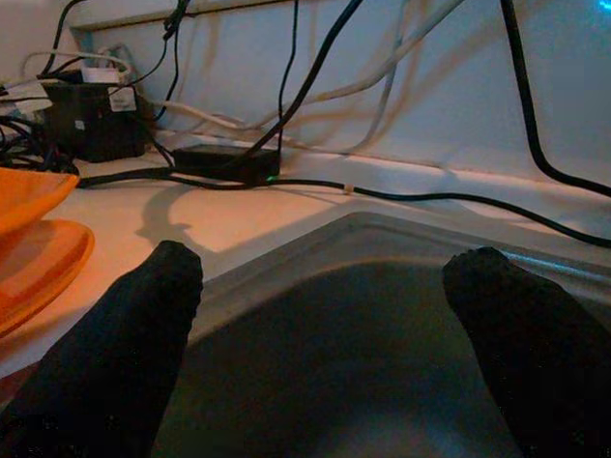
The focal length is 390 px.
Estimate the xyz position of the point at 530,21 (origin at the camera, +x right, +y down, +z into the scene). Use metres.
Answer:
(0.169, -0.156, 0.289)

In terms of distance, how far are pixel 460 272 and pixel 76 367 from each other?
83mm

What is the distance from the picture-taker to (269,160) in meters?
0.462

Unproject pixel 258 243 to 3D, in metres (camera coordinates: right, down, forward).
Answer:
(-0.036, 0.011, 0.293)

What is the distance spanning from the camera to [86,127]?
0.543 meters

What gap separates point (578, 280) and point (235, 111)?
0.427 meters

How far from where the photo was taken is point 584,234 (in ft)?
0.948

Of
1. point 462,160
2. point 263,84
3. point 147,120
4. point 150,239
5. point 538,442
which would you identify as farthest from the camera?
point 147,120

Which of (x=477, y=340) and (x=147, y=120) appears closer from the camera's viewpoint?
(x=477, y=340)

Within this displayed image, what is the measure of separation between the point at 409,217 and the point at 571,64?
0.162 metres

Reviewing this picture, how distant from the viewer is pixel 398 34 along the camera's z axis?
35.1 cm

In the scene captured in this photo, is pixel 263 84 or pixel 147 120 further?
pixel 147 120

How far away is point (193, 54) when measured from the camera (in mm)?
537

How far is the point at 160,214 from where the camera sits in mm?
347

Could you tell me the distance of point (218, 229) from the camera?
1.043 ft

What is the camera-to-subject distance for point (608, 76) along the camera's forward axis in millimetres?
275

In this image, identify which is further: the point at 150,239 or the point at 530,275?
the point at 150,239

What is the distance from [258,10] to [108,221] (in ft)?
0.950

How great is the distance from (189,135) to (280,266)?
39.8 cm

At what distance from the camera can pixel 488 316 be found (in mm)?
84

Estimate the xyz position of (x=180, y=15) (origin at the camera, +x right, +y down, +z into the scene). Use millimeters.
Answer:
(-143, -243, 438)

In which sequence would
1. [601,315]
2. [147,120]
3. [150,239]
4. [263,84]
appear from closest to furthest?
[601,315]
[150,239]
[263,84]
[147,120]

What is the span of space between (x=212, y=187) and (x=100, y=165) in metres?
0.230
